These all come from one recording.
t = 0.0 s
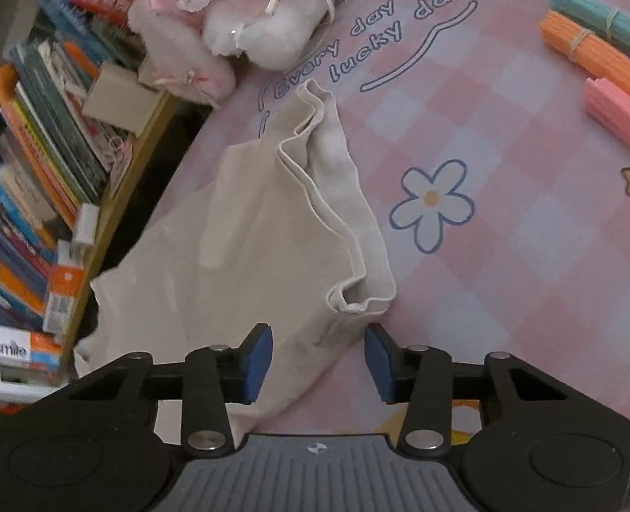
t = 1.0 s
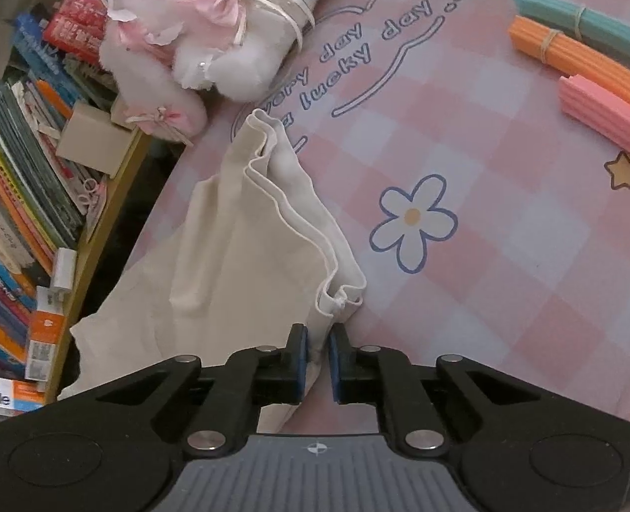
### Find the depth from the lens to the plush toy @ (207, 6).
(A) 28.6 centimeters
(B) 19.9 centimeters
(B)

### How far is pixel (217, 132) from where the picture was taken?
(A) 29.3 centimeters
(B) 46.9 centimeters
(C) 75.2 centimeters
(A)

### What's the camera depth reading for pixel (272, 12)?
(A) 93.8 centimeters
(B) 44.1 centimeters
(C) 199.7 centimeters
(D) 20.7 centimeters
(D)

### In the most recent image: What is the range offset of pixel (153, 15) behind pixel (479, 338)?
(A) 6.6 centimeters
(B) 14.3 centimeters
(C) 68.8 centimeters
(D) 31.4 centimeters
(A)

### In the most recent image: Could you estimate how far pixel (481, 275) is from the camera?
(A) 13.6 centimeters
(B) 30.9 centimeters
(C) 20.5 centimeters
(A)

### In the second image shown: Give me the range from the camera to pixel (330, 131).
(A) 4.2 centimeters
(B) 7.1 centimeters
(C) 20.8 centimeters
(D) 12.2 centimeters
(C)

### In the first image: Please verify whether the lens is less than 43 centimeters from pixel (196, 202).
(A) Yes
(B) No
(A)

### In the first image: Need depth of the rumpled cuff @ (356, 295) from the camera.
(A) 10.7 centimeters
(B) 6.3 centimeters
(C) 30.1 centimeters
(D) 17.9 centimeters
(D)

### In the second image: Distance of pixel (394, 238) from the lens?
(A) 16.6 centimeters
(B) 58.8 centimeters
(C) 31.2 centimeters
(A)

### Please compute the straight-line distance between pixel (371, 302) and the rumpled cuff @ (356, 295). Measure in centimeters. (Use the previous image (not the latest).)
1.4 centimeters

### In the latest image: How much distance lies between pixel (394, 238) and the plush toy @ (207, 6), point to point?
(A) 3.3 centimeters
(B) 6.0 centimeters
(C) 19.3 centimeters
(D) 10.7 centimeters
(C)

